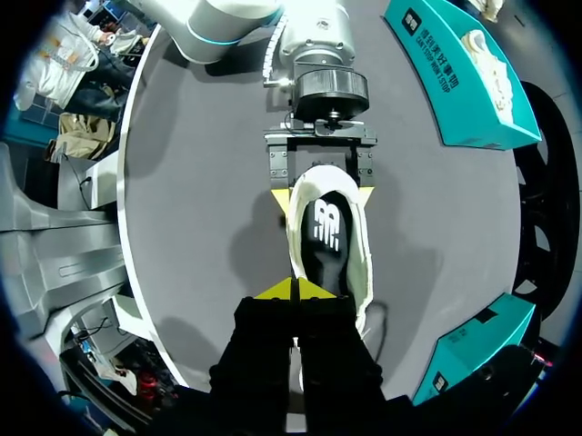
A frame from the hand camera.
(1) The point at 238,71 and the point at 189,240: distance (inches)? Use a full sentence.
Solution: Measured point to point, the point at 238,71 and the point at 189,240 are 11.9 in apart.
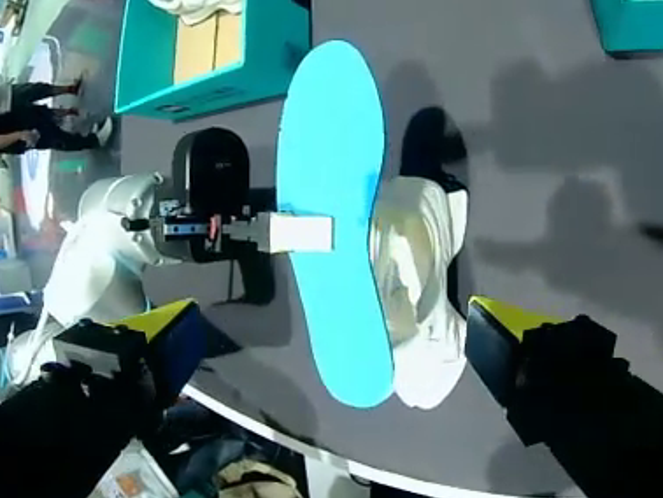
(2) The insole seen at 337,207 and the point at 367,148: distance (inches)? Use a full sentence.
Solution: Measured point to point, the insole seen at 337,207 and the point at 367,148 are 1.7 in apart.
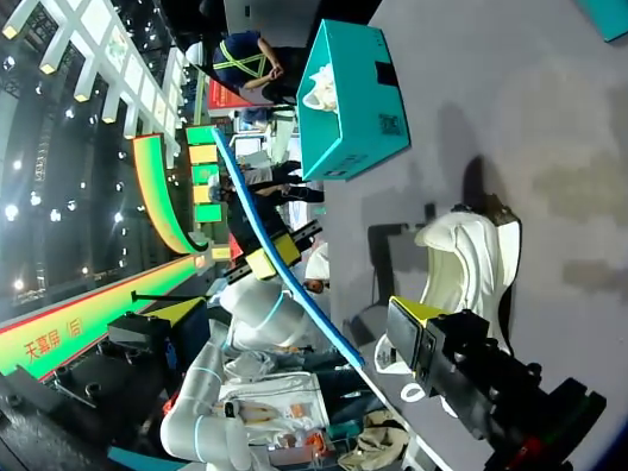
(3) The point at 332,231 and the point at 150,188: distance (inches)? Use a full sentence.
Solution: Measured point to point, the point at 332,231 and the point at 150,188 are 267.7 in apart.
